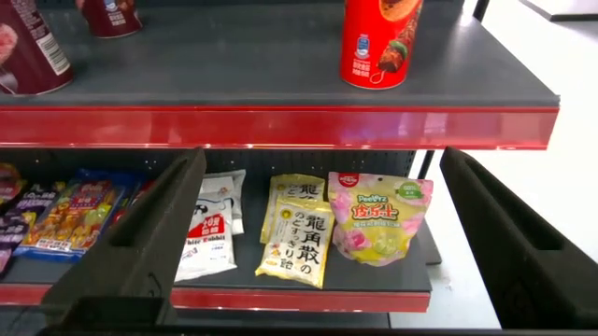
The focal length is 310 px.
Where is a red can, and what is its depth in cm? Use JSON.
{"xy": [380, 20], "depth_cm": 24.0}
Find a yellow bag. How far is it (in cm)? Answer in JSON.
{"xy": [295, 250], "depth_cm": 61.7}
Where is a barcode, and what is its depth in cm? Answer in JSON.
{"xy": [47, 42], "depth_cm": 28.5}
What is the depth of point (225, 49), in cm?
36.6
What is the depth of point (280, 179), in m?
0.75
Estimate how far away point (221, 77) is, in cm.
30.7
